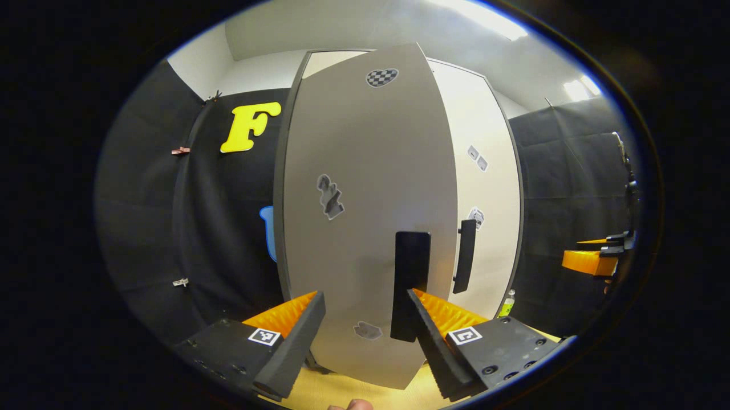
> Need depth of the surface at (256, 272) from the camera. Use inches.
27.0 inches.
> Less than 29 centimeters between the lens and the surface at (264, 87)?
No.
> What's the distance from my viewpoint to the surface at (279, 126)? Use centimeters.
72.1 centimeters.
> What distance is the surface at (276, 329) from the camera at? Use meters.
0.077 meters.
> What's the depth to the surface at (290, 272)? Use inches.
10.6 inches.
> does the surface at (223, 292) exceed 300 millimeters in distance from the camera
Yes.
